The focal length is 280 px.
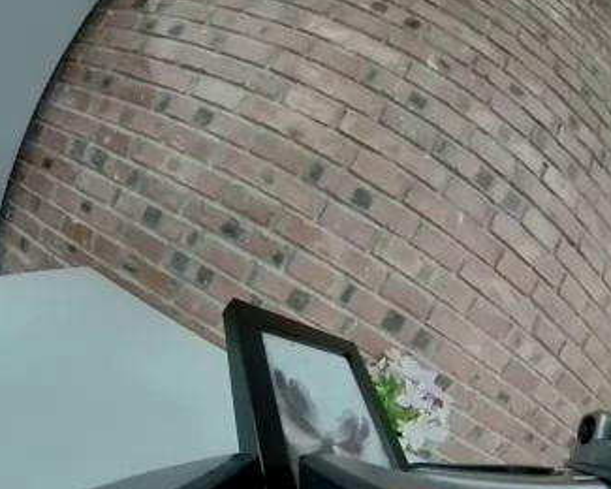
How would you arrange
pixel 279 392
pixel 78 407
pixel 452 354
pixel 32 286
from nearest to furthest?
pixel 279 392, pixel 78 407, pixel 32 286, pixel 452 354

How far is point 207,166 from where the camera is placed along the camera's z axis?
1.833 feet

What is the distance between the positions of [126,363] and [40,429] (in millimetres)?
166

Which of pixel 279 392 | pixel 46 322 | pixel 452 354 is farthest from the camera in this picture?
pixel 452 354

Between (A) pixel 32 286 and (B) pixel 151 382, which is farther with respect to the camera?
(A) pixel 32 286

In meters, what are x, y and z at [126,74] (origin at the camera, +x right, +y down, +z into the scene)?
(-0.389, -0.418, 0.567)

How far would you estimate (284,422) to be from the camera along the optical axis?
0.341 feet

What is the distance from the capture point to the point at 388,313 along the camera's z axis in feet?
1.80

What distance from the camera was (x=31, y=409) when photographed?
0.547 feet

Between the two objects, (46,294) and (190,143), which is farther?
(190,143)

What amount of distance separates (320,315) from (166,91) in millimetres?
577

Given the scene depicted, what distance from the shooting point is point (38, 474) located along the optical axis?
11.7cm

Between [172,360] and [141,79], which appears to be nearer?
[172,360]

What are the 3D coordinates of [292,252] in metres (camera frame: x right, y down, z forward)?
(-0.025, 0.016, 0.553)

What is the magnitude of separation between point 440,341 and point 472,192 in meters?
0.31

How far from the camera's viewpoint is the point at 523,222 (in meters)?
0.55

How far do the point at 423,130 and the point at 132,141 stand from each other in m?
0.60

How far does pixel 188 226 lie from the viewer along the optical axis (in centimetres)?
55.5

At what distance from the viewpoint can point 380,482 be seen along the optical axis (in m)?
0.06

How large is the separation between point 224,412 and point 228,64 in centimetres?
65.9

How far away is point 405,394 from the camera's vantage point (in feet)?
1.37

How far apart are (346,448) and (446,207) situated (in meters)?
0.54

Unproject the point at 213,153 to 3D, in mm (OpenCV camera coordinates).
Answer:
(-178, -188, 559)
